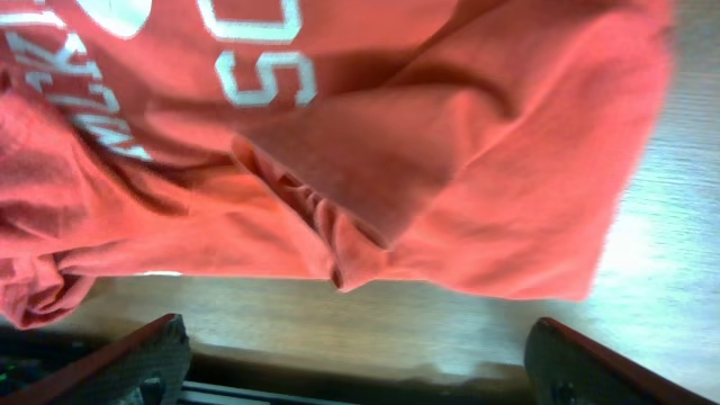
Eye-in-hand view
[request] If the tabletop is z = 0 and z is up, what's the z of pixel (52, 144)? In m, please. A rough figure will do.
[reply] 0.03
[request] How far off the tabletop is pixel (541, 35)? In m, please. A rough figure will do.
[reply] 0.02
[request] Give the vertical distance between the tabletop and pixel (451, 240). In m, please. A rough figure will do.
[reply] 0.02
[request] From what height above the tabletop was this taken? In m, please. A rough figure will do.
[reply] 0.20
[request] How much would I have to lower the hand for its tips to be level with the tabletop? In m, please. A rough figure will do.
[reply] 0.13
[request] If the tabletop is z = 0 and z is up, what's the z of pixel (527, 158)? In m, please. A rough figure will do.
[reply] 0.02
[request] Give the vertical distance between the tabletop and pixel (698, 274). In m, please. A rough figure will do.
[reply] 0.00
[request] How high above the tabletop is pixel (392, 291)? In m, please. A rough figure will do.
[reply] 0.00
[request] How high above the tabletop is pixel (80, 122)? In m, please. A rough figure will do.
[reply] 0.03
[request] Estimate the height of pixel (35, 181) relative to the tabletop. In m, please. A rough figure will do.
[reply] 0.04
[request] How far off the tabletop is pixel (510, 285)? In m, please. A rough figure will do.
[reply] 0.02
